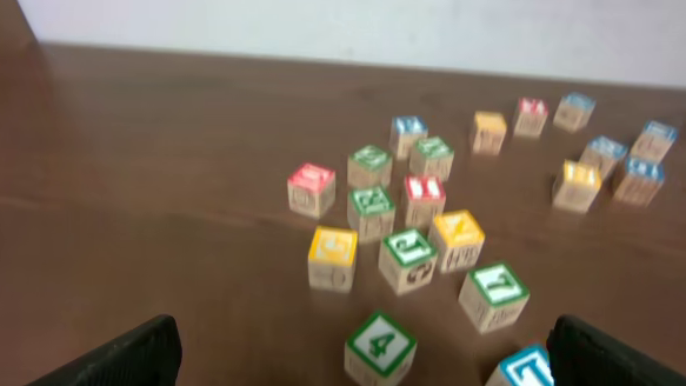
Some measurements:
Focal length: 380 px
Looking at the image, how far left or right of the fingertips is the yellow block located at (333, 243)? In centimetres, please. Format: JSON Positive means left. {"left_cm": 1.9}
How far are you from the cube located at (313, 179)? Measure from the fingertips. In centimetres, please. Format: JSON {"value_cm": 22.7}
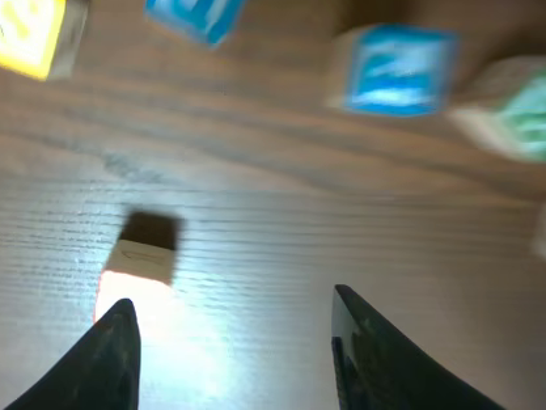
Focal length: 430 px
Looking at the image, how far left or right of the fingertips is the block located at (26, 12)? In centimetres, please. Format: JSON Use signs: + is left. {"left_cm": 6.8}
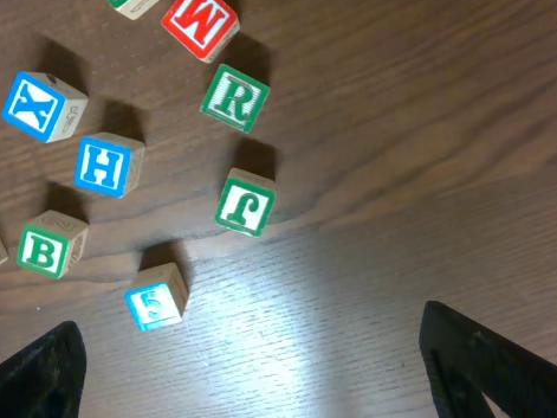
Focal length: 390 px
Looking at the image, how far left or right of the fingertips is the cube located at (157, 291)? In centimetres, please. Format: JSON Positive means left. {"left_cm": 5.3}
